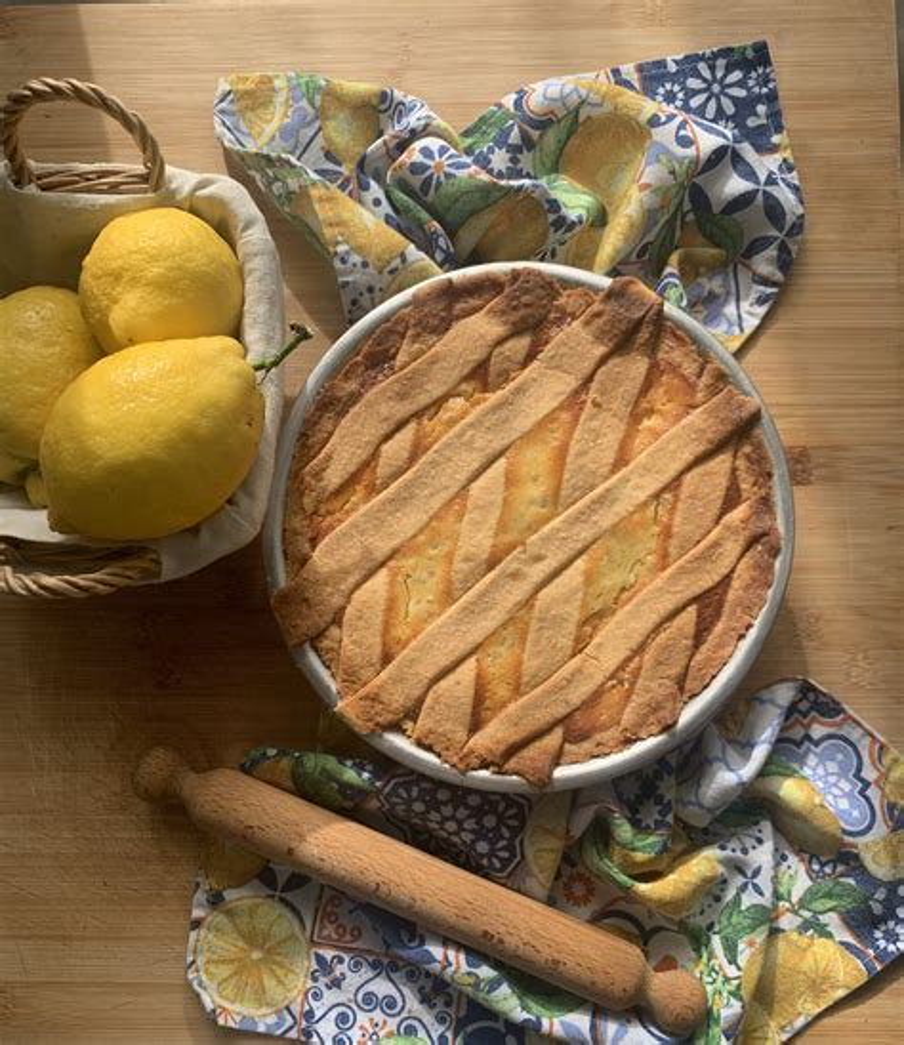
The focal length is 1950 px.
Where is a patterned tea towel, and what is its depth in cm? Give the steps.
Position in the image: (540, 180)
Edges: (226, 145), (798, 191)
Size in pixels = √((798 − 226)² + (191 − 145)²) = 574 px
Actual size ≈ 29.0 cm
Depth = focal length × actual size / size in pixels = 1950 × 29.0 / 574 = 98.5 cm
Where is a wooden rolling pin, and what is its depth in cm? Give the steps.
Position in the image: (426, 889)
Edges: (140, 763), (704, 1015)
Size in pixels = √((704 − 140)² + (1015 − 763)²) = 618 px
Actual size ≈ 28.7 cm
Depth = focal length × actual size / size in pixels = 1950 × 28.7 / 618 = 90.6 cm
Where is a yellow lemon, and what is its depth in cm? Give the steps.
Position in the image: (151, 439)
Edges: (50, 512), (250, 368)
Size in pixels = √((250 − 50)² + (512 − 368)²) = 246 px
Actual size ≈ 10.6 cm
Depth = focal length × actual size / size in pixels = 1950 × 10.6 / 246 = 84.0 cm
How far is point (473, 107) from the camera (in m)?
1.008
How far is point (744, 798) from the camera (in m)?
0.951
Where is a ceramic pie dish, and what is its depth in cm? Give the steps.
Position in the image: (529, 527)
Edges: (376, 744), (678, 313)
Size in pixels = √((678 − 376)² + (744 − 313)²) = 526 px
Actual size ≈ 24.9 cm
Depth = focal length × actual size / size in pixels = 1950 × 24.9 / 526 = 92.3 cm
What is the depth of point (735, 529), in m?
0.916
